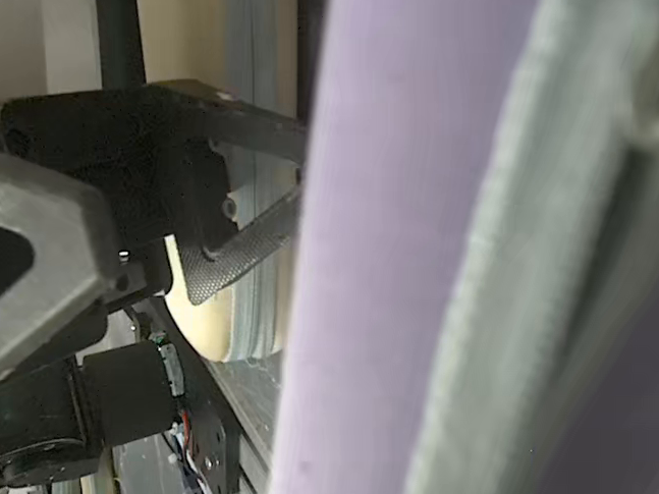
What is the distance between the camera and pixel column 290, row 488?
approx. 71 mm
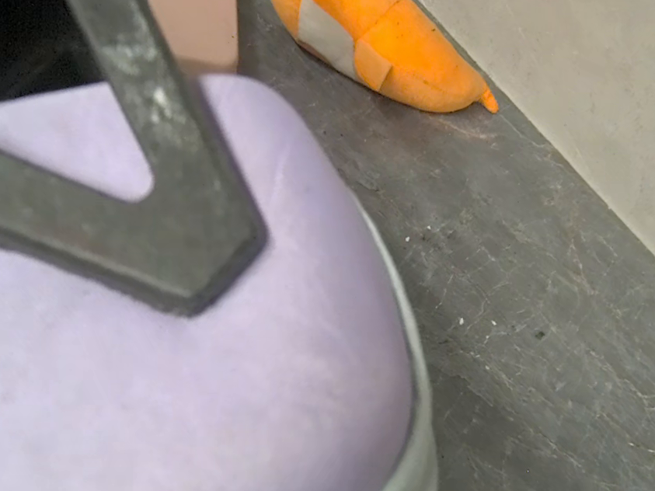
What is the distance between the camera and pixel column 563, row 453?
approx. 319 mm
